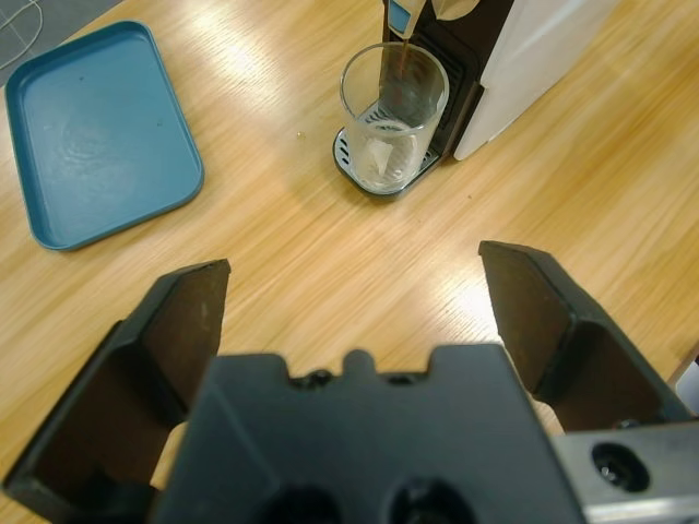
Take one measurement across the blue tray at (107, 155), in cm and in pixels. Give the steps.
Actual size ≈ 17.0 cm
Edge pixels: (18, 166), (177, 103)
Apparent size = √((177 - 18)² + (166 - 103)²) = 171 px
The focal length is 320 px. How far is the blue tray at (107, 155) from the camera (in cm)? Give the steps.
Depth = focal length × actual size / apparent size = 320 × 17.0 / 171 = 31.8 cm
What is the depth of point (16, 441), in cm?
26.8
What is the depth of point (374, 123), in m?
0.30
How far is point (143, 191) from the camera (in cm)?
31.5
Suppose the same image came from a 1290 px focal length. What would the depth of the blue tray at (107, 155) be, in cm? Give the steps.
Depth = focal length × actual size / apparent size = 1290 × 17.0 / 171 = 128.2 cm
